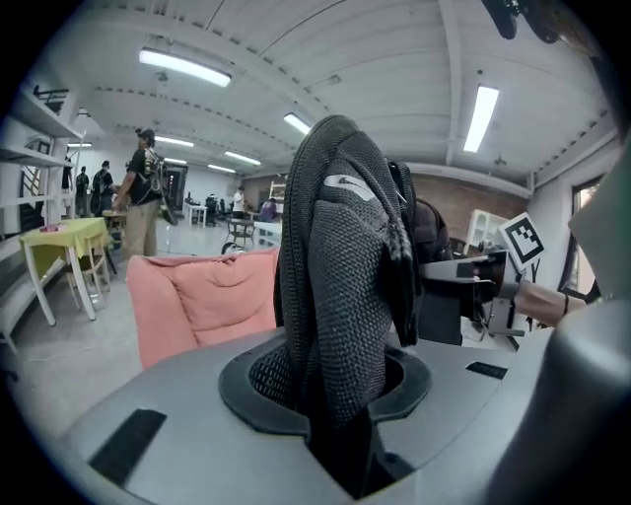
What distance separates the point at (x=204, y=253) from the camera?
2.47 m
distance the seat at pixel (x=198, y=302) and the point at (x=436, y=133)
3.49 m
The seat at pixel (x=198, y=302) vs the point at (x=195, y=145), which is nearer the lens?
the seat at pixel (x=198, y=302)
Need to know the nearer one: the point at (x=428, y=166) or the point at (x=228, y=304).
the point at (x=228, y=304)
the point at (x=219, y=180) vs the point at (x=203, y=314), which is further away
the point at (x=219, y=180)
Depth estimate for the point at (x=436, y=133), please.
1.74 m
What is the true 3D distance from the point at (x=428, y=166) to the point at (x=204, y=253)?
4.77 m
